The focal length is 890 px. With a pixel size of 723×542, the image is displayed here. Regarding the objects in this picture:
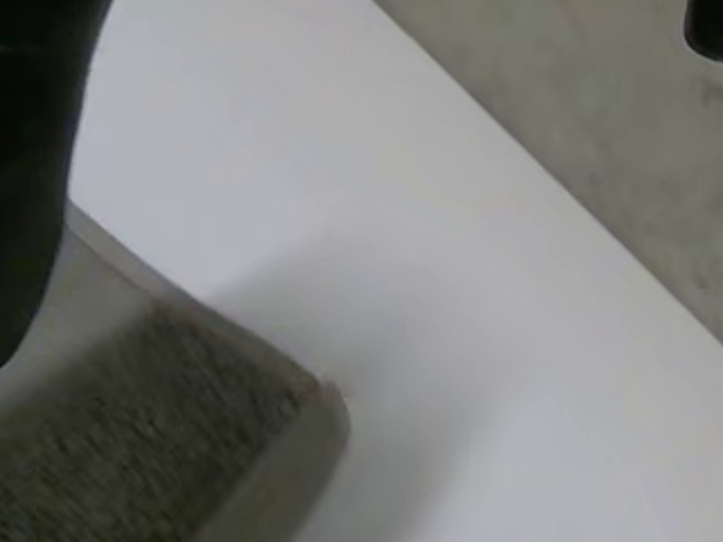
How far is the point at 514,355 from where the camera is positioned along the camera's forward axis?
38.2cm

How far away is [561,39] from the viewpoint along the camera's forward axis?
0.534m

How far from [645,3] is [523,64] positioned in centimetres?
8.2

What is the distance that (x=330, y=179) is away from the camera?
40.1 cm

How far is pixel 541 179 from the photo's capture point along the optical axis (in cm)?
54.5

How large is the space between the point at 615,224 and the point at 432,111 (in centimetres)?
14.2

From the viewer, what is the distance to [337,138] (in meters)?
0.430

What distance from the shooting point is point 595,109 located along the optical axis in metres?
0.539

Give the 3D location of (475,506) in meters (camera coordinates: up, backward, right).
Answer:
(-0.080, -0.298, 0.039)

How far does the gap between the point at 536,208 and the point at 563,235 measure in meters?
0.022

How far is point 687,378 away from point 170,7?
33.0cm

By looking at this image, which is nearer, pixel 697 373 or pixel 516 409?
pixel 516 409

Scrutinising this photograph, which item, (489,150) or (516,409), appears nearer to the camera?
(516,409)

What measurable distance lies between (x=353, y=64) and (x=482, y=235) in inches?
4.88

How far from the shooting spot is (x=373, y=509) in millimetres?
270

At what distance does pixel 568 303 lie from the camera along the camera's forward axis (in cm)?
45.5

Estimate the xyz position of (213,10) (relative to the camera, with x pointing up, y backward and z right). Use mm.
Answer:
(127, -444, -71)

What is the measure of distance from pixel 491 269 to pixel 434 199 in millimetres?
46

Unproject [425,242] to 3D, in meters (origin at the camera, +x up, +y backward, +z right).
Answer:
(0.013, -0.410, 0.030)

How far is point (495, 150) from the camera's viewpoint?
0.533 metres

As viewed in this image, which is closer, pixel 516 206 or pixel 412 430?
pixel 412 430
